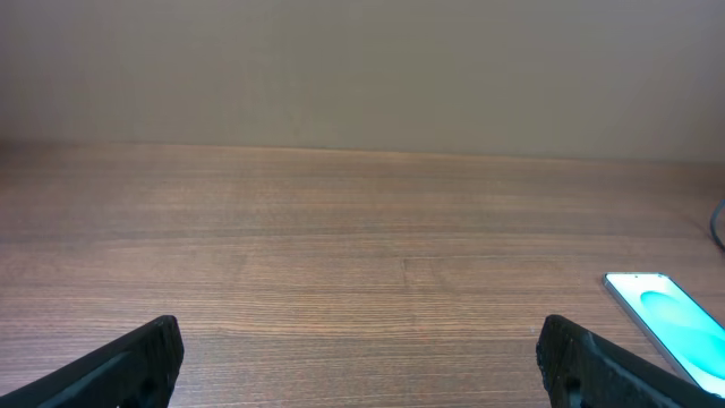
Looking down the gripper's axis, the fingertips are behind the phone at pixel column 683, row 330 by 0.169 m.
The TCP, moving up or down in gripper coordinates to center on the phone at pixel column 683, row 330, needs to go 0.168 m down.
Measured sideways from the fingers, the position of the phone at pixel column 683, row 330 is 0.283 m right.
